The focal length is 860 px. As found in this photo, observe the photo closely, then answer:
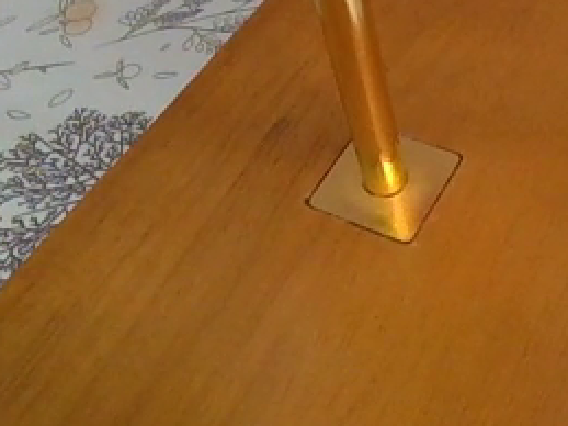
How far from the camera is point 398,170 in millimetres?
177

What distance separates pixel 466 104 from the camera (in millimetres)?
192

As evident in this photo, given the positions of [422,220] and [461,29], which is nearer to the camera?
[422,220]

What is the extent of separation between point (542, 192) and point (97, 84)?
5.31 inches

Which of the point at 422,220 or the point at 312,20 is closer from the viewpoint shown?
the point at 422,220

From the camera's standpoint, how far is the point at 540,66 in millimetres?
194

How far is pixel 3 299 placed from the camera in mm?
187

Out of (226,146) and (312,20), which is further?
(312,20)

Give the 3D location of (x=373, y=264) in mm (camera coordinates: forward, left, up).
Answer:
(172, -18, -10)

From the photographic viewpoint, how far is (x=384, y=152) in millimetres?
172

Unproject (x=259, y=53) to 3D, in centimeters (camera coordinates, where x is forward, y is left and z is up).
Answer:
(21.6, 0.6, 4.0)

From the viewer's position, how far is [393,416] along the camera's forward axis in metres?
0.153

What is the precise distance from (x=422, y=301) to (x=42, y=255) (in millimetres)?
82

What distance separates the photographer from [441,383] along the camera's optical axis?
154 millimetres

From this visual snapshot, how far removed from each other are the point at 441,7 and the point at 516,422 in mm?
110

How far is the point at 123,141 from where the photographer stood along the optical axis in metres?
0.234

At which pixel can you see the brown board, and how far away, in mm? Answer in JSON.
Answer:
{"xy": [358, 319], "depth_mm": 166}

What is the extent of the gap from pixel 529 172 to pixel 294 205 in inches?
2.00
